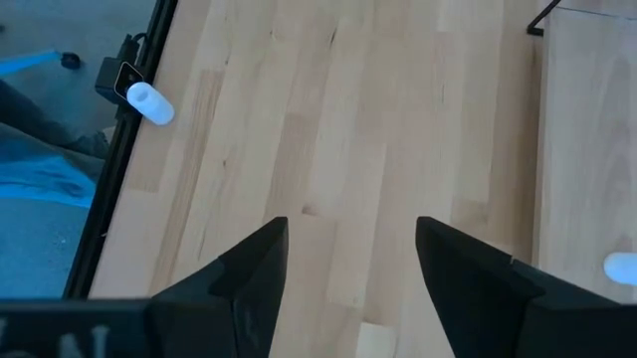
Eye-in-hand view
Question: What lateral and vertical jog brings the TCP onto the line toward the white bottle at (x=144, y=98)? Answer in a sentence.
Answer: Shift it 21 cm left and 1 cm up.

Question: Report the distance the white bottle at (x=144, y=98) lies ahead of the fingertips along the gripper's heading. Answer in a sentence.
Answer: That'd be 29 cm.

